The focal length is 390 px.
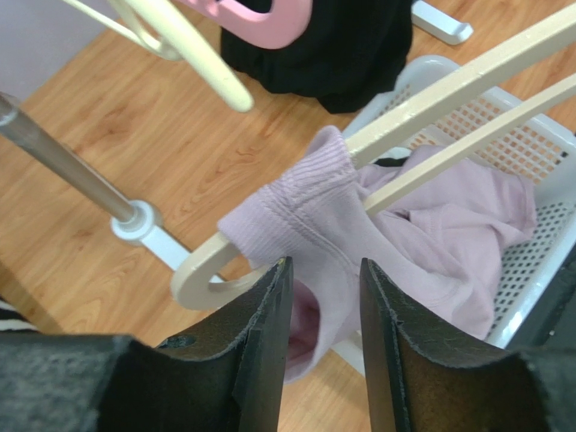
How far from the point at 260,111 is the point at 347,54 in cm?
19.2

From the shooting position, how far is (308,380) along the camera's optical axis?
46.5cm

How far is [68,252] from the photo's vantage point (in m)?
0.558

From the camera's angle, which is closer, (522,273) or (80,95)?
(522,273)

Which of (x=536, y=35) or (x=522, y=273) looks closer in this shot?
(x=536, y=35)

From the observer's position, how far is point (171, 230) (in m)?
0.549

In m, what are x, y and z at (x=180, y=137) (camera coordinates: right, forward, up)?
(-0.156, 0.595, 0.116)

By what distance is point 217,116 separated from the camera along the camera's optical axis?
0.600 metres

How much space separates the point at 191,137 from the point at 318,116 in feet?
0.625

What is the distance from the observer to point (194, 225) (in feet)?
1.795

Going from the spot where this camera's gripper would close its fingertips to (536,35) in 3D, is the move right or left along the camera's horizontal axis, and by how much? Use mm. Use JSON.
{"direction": "right", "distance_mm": 71}

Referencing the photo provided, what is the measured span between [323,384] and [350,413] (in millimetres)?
44

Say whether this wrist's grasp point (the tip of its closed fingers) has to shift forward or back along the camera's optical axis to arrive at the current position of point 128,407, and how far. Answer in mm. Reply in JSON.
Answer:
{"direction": "back", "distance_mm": 115}

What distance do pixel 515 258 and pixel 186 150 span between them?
0.466 m

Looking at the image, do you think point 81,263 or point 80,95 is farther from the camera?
point 80,95

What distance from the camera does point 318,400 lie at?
17.97 inches

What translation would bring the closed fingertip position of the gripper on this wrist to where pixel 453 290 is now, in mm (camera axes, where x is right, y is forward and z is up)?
(128, 173, -44)

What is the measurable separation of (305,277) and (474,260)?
27.9 cm

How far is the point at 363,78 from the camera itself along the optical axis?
47.0 cm

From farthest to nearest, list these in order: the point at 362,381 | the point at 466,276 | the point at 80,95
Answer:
the point at 80,95, the point at 362,381, the point at 466,276

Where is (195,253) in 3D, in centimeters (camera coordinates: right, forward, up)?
(-4.0, 17.5, -1.6)

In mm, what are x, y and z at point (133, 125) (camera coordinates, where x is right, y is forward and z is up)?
(-230, 612, 137)

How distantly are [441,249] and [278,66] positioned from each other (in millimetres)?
310

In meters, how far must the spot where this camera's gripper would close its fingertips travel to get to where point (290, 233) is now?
0.023

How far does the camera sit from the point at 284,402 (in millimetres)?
461

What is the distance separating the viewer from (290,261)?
14.2 cm

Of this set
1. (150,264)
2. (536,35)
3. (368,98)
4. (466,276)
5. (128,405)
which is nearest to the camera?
(128,405)
